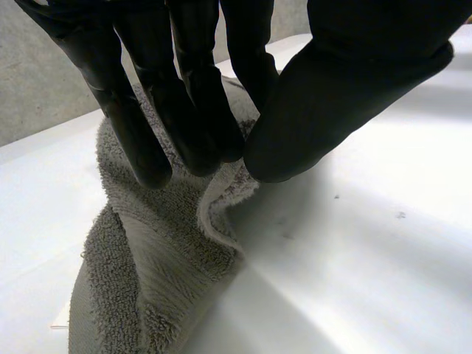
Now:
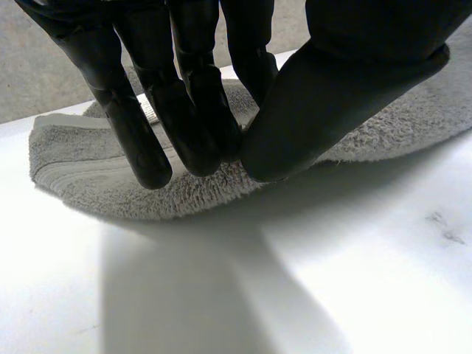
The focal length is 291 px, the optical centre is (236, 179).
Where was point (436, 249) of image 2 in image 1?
[276, 246]
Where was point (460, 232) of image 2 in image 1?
[294, 231]
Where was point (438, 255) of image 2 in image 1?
[276, 251]
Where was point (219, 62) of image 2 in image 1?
hidden
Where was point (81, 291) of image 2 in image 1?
[15, 332]
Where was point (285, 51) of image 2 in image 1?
hidden
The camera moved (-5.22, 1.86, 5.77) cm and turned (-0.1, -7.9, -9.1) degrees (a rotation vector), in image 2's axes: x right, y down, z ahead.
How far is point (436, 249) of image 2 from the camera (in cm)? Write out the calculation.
Same point in image 1: (276, 246)
Lens distortion: small
Without the rotation = (276, 246) rotated by (0.1, 7.9, 9.1) degrees = (306, 256)
Shift in x = 306 - 436 = -130 px
Pixels from centre = 306 - 236 = 70 px
Depth = (focal length * move right - pixels from centre * move ahead) / shift = (291 * (-5.22) - 70 * 5.77) / (-130) = (-1519.02 - 403.9) / (-130) = -1922.92 / (-130) = 14.8 cm
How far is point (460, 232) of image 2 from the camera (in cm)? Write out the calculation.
Same point in image 1: (294, 231)
Lens distortion: small
Without the rotation = (294, 231) rotated by (0.1, 7.9, 9.1) degrees = (328, 244)
Shift in x = 328 - 460 = -132 px
Pixels from centre = 328 - 236 = 92 px
Depth = (focal length * move right - pixels from centre * move ahead) / shift = (291 * (-5.22) - 92 * 5.77) / (-132) = (-1519.02 - 530.84) / (-132) = -2049.86 / (-132) = 15.5 cm
